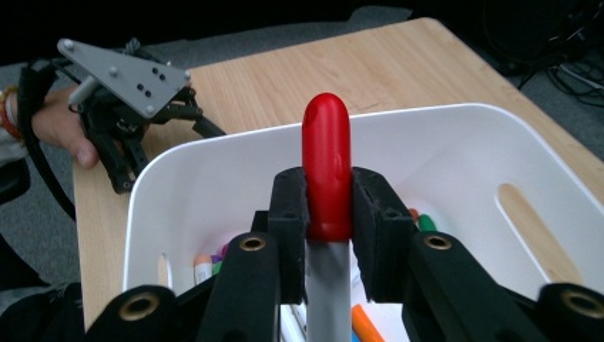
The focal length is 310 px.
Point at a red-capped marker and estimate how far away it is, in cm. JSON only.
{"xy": [325, 124], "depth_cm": 10.1}
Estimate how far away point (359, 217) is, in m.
0.087
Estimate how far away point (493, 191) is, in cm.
24.1
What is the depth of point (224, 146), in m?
0.187
